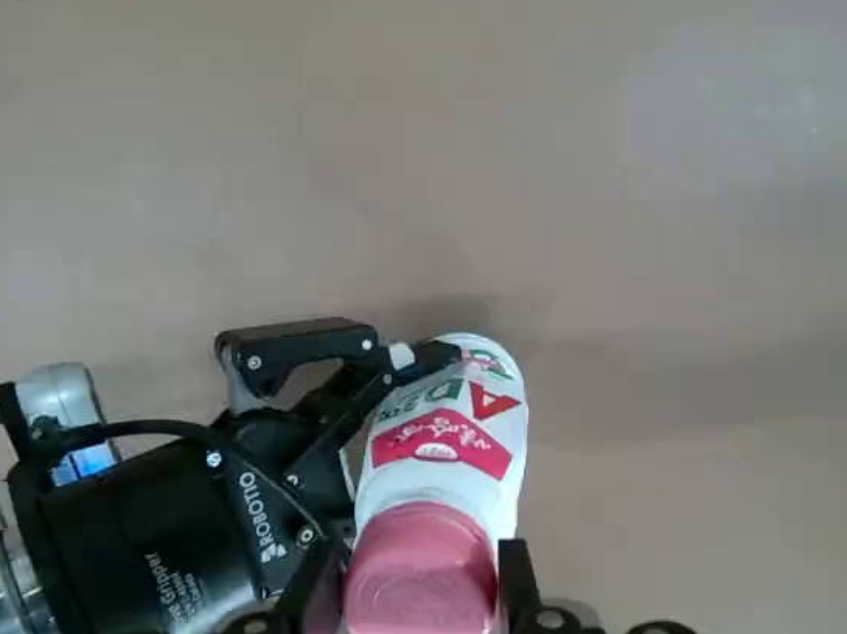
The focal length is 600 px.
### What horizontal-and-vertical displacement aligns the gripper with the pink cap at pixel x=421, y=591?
Approximately 0.0 cm to the left and 0.4 cm down.

